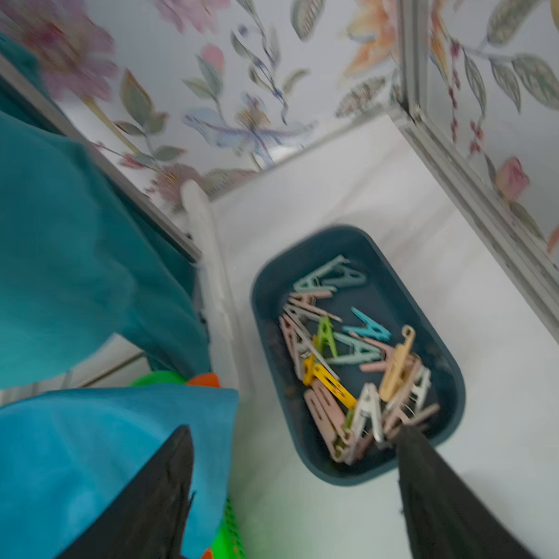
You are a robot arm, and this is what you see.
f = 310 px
how much further does the gripper need to advance to be level with the pin at [361, 352]

22.4 centimetres

Measured only along the gripper's pointing direction, how far away from the fingertips is the clothespin at [392, 379]?

18.3 centimetres

How far left/right must the TCP travel to sit in line with the clothespin at [392, 379]?

Right: 10.2 centimetres

How far apart sideways are the gripper tips and the pin at [361, 352], and in what direction?

Right: 7.7 centimetres

